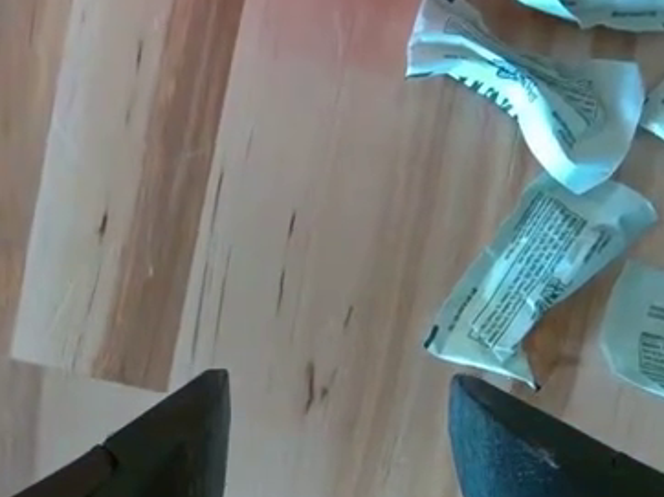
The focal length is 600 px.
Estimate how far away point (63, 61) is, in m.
0.153
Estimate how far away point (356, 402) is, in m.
0.155
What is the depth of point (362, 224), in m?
0.151
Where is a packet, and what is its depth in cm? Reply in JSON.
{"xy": [573, 103], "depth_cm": 14.4}
